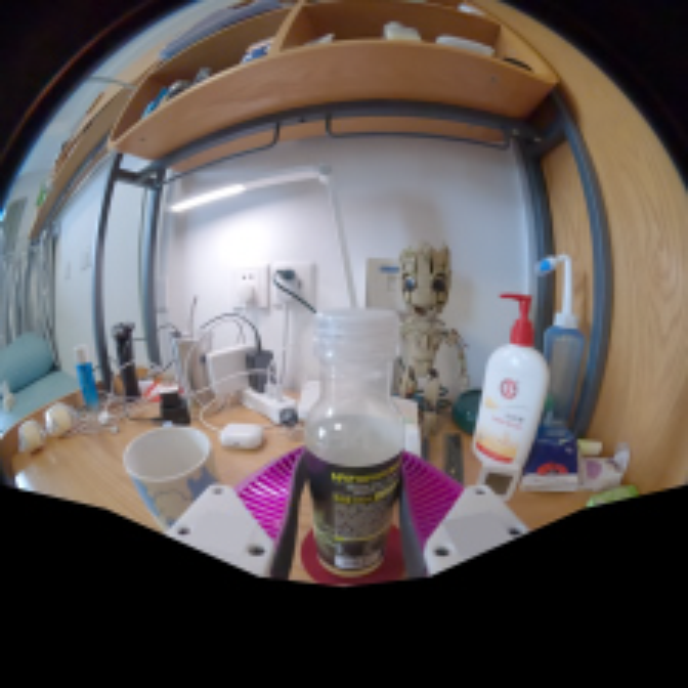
(1) What's the camera's distance to the spot at (x=228, y=311)?
a. 9.2 centimetres
b. 53.3 centimetres
c. 29.7 centimetres
d. 16.6 centimetres
Solution: b
(2) Which is further into the scene, the spot at (x=360, y=277) or the spot at (x=453, y=514)?
a. the spot at (x=453, y=514)
b. the spot at (x=360, y=277)
Solution: b
(3) How far is the spot at (x=296, y=222) beyond the spot at (x=529, y=480) as seen from the camera?
a. 9.8 centimetres
b. 16.3 centimetres
c. 26.9 centimetres
Solution: c
(4) i need the depth for the spot at (x=250, y=195)
a. 25.3 centimetres
b. 47.6 centimetres
Solution: b
